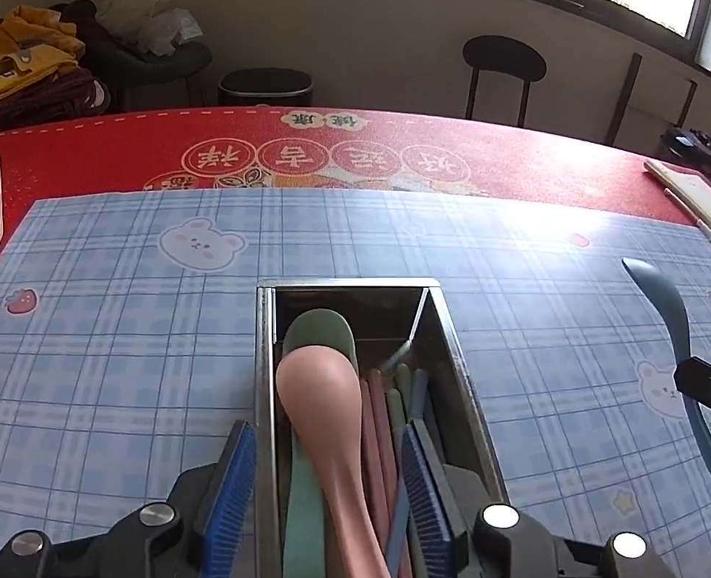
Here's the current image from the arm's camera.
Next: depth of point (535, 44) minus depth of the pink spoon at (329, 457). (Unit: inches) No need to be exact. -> 38
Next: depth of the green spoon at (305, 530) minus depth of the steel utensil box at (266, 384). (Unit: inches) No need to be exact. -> -1
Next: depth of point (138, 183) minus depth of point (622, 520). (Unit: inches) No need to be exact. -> 7
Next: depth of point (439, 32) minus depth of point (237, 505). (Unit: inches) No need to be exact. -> 39
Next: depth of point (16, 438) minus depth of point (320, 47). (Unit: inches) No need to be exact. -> -36
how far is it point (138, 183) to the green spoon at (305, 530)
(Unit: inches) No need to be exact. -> 13
